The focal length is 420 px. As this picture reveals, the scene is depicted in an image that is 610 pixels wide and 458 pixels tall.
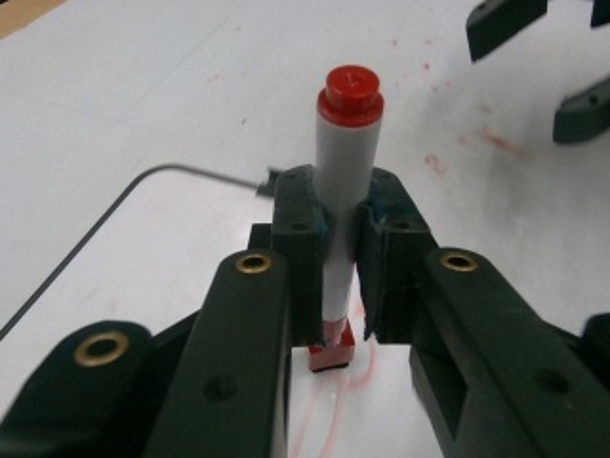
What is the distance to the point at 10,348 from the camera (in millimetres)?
165

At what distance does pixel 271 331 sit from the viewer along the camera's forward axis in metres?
0.061

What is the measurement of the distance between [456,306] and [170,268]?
148mm

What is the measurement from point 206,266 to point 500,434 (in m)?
0.153

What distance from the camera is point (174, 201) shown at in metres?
0.213

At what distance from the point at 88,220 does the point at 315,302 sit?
0.554ft

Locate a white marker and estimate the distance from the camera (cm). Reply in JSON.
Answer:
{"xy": [347, 180], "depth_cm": 8.9}

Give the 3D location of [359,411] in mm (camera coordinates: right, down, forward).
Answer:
(19, 65, 147)

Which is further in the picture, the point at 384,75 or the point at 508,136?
the point at 384,75

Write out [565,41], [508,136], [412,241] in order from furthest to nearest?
[565,41], [508,136], [412,241]

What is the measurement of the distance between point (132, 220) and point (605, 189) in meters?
0.248

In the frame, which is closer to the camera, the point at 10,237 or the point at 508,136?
the point at 10,237

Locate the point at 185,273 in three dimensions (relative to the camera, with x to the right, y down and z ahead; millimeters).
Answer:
(-53, 20, 185)

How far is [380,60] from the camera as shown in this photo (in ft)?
0.998

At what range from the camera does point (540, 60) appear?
0.302m

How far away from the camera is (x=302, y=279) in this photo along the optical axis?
0.275 feet

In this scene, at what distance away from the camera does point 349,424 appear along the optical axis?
5.68 inches

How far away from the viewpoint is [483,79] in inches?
11.30
